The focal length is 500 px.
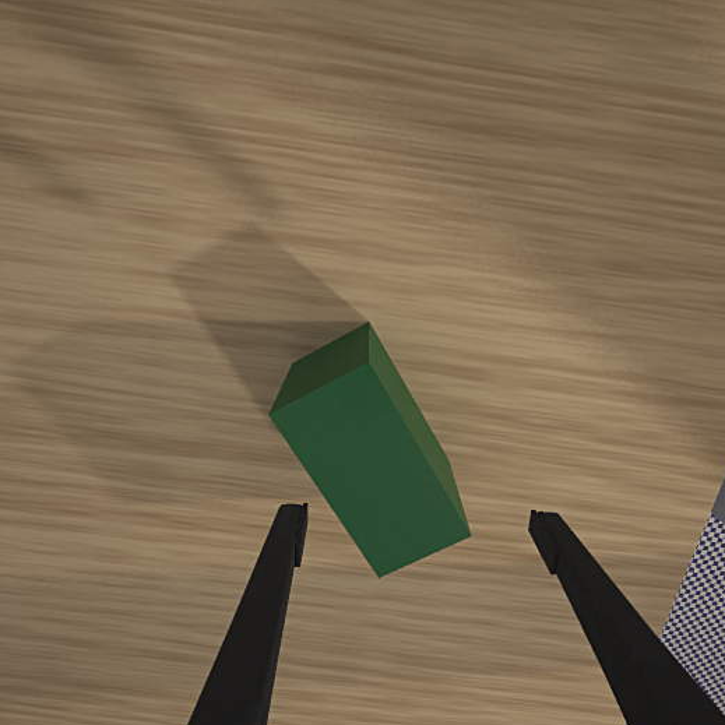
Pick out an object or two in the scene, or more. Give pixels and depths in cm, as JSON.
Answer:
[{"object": "block", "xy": [370, 451], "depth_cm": 18.7}]

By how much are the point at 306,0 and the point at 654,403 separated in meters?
0.236

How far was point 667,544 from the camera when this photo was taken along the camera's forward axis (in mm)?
269

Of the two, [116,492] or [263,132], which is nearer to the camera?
[263,132]

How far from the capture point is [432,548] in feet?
0.658

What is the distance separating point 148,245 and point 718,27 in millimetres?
251

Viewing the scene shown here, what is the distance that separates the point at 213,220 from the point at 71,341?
91 mm

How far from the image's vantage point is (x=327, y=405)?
0.181 meters

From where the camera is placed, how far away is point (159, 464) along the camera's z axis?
0.846 feet

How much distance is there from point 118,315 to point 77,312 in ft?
0.062

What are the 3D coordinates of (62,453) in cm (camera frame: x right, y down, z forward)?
(-15.4, 4.6, 25.6)

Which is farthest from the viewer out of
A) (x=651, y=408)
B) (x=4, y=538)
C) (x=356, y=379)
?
(x=4, y=538)

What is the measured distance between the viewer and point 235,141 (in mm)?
208

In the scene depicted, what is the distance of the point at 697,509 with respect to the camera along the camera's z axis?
262 mm

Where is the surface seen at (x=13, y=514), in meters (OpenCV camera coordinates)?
(-0.186, 0.081, 0.269)

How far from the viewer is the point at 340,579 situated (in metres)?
0.279

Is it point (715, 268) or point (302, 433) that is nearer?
point (302, 433)

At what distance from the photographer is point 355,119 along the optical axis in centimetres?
20.5
